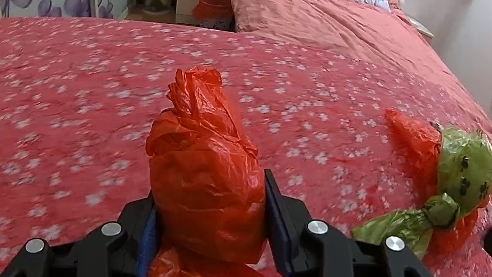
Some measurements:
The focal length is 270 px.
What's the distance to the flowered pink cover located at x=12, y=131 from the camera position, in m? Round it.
0.19 m or so.
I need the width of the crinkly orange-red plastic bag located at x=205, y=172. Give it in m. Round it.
Looks like 0.04 m.
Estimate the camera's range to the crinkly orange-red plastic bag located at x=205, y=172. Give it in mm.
That's 90 mm.
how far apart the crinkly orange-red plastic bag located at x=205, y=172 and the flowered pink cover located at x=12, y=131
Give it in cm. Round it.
20 cm
